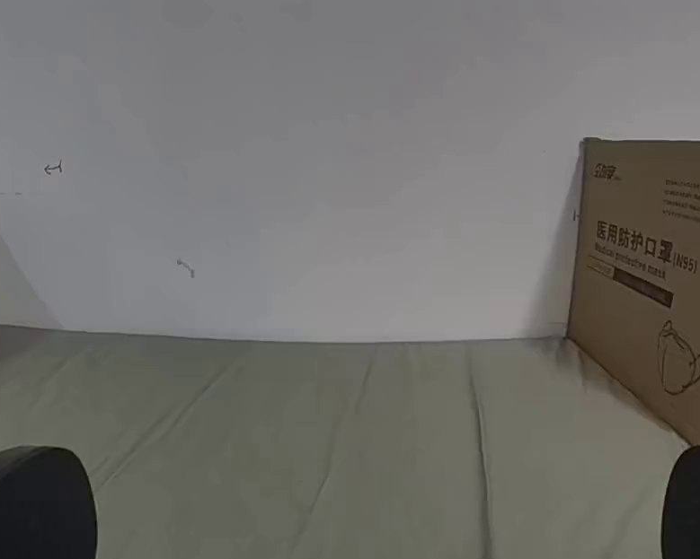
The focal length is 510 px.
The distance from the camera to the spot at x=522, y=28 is 1.007 m.
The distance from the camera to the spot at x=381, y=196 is 1.102 m.
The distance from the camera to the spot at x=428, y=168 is 1.090 m.
